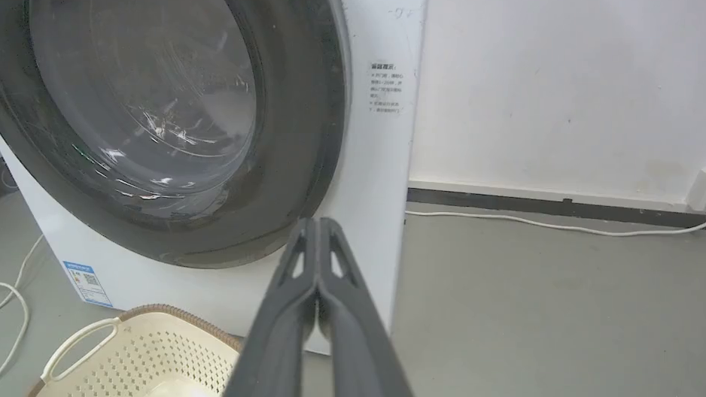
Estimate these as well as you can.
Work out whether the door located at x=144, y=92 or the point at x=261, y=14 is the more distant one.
door located at x=144, y=92

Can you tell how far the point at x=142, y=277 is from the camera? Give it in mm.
591

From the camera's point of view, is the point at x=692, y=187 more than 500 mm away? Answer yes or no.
Yes.

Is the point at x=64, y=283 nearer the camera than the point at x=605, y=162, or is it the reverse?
point at x=64, y=283

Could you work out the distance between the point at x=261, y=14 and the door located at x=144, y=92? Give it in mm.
230

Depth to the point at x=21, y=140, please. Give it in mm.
438

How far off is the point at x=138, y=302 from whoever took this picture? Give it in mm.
635

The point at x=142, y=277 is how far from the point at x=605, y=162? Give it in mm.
1019

